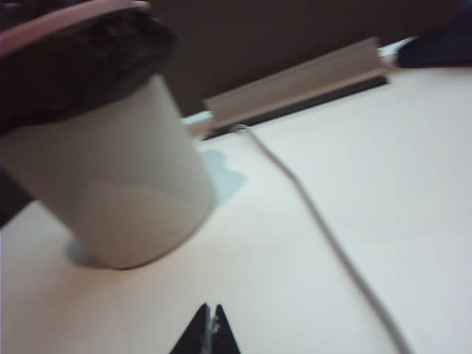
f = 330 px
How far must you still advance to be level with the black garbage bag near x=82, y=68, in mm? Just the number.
238
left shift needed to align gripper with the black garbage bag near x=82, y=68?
Yes.
